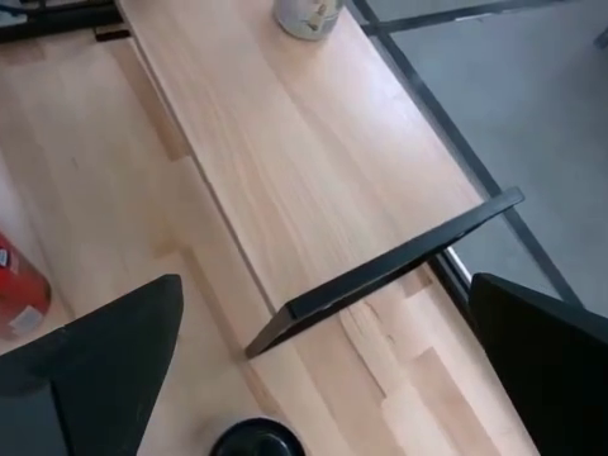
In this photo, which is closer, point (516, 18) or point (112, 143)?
point (112, 143)

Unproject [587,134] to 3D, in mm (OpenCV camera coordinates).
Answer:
(1383, -455, 2014)

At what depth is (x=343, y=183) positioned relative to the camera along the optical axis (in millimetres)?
304

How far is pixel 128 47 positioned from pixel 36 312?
1.064 ft

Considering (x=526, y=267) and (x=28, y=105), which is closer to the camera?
(x=28, y=105)

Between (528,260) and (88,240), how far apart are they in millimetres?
1646

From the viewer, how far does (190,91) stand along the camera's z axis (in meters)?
0.301

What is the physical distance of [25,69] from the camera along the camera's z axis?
433mm

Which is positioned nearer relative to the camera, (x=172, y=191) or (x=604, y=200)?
(x=172, y=191)

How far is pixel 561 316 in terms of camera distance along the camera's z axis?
0.261 feet

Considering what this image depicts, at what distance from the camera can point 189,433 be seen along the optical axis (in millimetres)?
342

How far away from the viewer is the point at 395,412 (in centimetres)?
39.5

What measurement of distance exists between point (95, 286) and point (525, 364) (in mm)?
365

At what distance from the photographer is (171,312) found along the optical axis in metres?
0.098

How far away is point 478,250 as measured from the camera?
157.7cm

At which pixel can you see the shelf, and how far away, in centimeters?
(299, 139), 31.0 centimeters

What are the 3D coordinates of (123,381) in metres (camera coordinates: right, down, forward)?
(-0.034, 0.029, 0.077)

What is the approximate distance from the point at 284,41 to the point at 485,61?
2.041 metres
